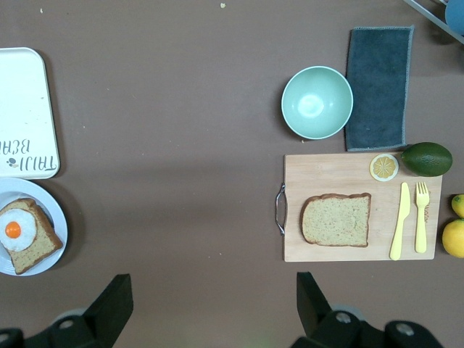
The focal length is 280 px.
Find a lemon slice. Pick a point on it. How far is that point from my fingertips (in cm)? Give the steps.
Where the fingertips would meet: at (215, 277), depth: about 16.4 cm
Lemon slice: at (384, 164), depth: about 57.5 cm
Ahead = object depth - fingertip depth = 57.5 - 16.4 = 41.1 cm
Right of the fingertips: about 32.2 cm
Down from the fingertips: about -8.1 cm
Straight-line distance = sqrt(ahead^2 + right^2 + down^2) = sqrt(41.1^2 + 32.2^2 + (-8.1)^2) = 52.8 cm
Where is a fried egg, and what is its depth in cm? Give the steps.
Location: (18, 230)
Opposite edges: (18, 208), (18, 251)
Span in the image = 251 - 208 = 43 px
Real span: about 9.0 cm
Depth = focal length * real span / span in the image = 280 * 9.0 / 43 = 58.6 cm
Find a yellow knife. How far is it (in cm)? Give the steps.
Location: (404, 201)
Opposite edges: (394, 260), (407, 185)
Span in the image = sqrt((407 - 394)^2 + (260 - 185)^2) = 76 px
Real span: about 16.7 cm
Depth = focal length * real span / span in the image = 280 * 16.7 / 76 = 61.5 cm
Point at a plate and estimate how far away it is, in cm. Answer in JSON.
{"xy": [13, 188], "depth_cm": 58.1}
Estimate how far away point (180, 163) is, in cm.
59.6
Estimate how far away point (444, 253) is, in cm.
61.5
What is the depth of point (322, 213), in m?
0.598
